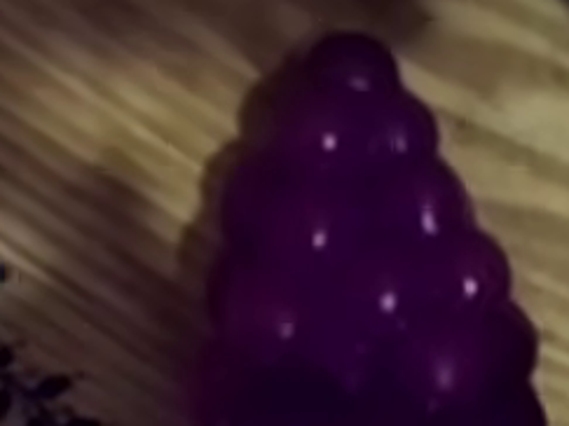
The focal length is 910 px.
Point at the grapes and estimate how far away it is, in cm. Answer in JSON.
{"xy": [378, 366], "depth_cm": 15.6}
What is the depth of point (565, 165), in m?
0.200
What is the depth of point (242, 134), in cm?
19.1
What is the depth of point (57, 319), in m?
0.191
